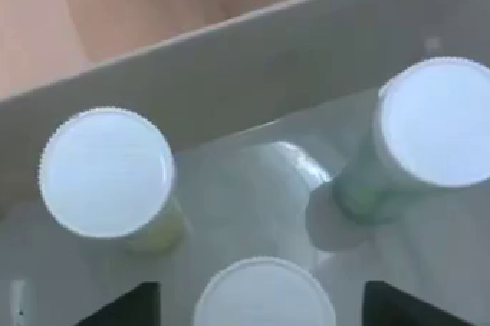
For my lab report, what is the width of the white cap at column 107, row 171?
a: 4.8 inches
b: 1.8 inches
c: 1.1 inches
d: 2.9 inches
c
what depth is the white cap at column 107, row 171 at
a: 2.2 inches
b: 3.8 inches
b
